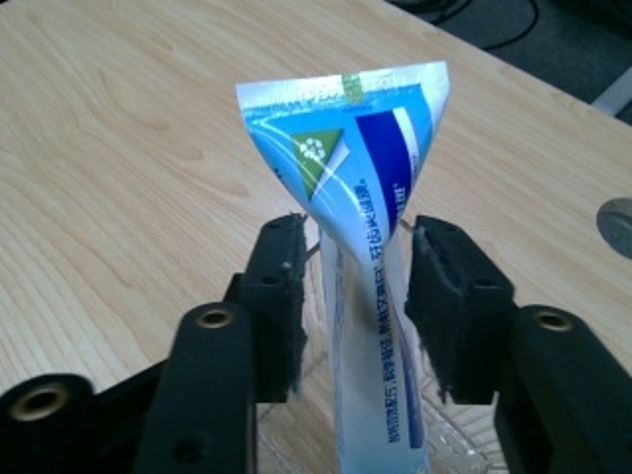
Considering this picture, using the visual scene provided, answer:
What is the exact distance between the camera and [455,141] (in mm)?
312

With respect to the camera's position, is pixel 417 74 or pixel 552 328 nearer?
pixel 552 328

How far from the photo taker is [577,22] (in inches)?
53.94

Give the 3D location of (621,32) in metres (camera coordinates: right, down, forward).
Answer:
(0.974, -0.652, 1.342)

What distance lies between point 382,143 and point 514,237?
20.0 centimetres

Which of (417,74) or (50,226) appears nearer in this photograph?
(417,74)

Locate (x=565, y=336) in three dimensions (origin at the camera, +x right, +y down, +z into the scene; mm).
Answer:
(39, 16, 66)

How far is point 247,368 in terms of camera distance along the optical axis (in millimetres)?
60

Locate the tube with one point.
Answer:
[370,168]

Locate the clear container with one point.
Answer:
(465,435)

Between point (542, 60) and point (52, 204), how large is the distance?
4.650 feet

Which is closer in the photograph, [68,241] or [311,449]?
[311,449]

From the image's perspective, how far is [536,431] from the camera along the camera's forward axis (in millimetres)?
63

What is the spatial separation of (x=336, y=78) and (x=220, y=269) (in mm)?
180

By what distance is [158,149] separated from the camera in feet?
1.039

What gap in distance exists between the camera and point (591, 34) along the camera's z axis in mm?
1339

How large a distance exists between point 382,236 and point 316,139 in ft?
0.106

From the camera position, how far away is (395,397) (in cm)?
11.3

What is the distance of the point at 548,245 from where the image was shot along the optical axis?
0.874 feet
